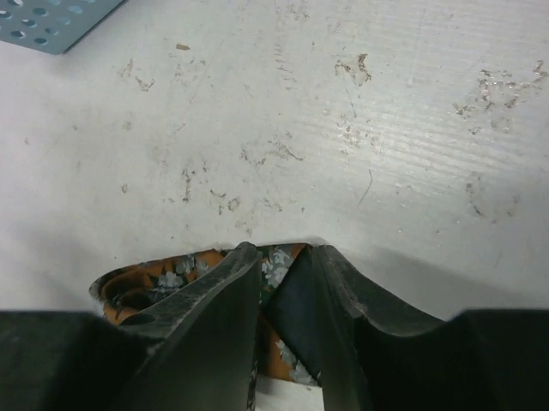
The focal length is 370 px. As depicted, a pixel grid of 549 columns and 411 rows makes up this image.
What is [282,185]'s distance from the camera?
0.706 feet

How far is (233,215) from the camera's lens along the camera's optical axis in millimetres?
233

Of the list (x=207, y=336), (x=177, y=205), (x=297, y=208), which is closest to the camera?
(x=207, y=336)

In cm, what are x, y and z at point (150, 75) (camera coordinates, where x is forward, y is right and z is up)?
(26.6, -8.7, 9.2)

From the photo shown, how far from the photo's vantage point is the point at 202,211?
0.24 meters

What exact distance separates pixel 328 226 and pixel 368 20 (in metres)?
0.11

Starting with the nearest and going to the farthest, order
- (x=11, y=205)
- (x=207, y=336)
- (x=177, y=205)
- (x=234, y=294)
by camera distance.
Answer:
(x=207, y=336)
(x=234, y=294)
(x=177, y=205)
(x=11, y=205)

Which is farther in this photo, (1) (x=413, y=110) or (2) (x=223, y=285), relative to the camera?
(1) (x=413, y=110)

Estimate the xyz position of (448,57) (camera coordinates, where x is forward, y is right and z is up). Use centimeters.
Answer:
(17.0, 8.2, 6.9)

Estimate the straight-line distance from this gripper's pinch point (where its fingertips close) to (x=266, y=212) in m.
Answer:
0.07

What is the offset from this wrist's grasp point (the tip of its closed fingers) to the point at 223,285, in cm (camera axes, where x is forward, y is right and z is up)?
(-5.2, -1.7, -0.3)

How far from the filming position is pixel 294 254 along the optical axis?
20.5 cm

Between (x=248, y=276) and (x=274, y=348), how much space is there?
0.12 metres

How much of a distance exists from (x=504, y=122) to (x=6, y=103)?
413mm

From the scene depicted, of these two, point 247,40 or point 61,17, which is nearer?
point 247,40

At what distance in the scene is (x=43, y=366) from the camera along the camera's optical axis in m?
0.03

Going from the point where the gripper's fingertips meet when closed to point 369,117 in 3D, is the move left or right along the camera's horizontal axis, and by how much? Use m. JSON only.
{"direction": "right", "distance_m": 0.045}

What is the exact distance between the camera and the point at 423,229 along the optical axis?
177 mm

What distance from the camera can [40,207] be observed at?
33.6 centimetres

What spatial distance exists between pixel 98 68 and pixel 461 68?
26.1 cm

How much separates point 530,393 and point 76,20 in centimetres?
33.6

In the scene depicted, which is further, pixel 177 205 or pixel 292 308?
pixel 177 205

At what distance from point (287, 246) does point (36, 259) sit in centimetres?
25.9

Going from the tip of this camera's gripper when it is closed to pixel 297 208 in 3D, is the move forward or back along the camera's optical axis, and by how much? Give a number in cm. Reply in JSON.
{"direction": "forward", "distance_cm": 6.2}

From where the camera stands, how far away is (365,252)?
0.629 ft

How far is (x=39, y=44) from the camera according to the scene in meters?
0.29

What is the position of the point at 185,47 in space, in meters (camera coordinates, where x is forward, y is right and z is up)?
(0.249, -0.059, 0.105)
